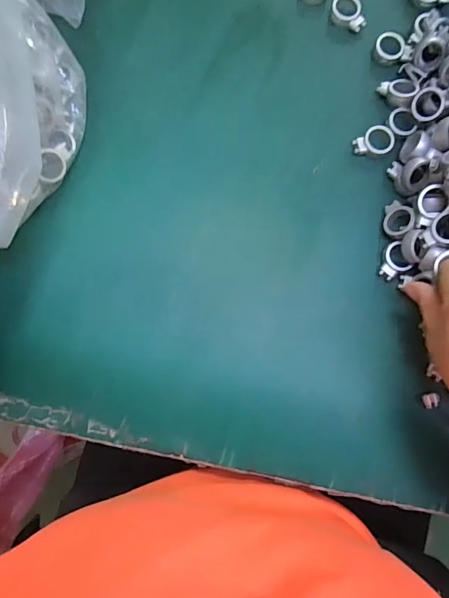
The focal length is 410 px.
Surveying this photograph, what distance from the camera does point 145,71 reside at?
36.5 centimetres

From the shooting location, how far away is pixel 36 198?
33.2 cm

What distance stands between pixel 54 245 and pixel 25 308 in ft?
0.176

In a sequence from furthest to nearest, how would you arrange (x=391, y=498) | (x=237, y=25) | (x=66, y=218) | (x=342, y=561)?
1. (x=237, y=25)
2. (x=66, y=218)
3. (x=391, y=498)
4. (x=342, y=561)

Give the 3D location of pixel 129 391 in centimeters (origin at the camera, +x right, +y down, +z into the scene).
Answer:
(-7.3, 7.2, 32.1)

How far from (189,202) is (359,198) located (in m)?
0.144

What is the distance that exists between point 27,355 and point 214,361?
144mm

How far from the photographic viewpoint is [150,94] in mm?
360

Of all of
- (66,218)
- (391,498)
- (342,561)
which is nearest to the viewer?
(342,561)

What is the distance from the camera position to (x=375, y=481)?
12.05 inches

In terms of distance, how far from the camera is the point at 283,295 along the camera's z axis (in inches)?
13.14

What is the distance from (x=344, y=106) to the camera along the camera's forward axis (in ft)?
1.202

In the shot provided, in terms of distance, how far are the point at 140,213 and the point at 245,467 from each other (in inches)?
8.49

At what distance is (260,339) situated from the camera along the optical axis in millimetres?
330

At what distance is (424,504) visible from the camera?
0.986 feet

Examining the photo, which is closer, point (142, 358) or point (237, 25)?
point (142, 358)

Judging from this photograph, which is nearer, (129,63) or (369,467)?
(369,467)

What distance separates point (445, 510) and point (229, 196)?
0.986ft

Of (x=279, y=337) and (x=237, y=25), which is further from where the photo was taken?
(x=237, y=25)

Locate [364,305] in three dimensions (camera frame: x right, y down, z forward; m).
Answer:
(0.115, 0.006, 0.330)

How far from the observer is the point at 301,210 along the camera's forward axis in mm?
345

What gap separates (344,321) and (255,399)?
9.6 centimetres

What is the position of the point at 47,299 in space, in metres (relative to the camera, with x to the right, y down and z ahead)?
(-0.137, 0.001, 0.331)
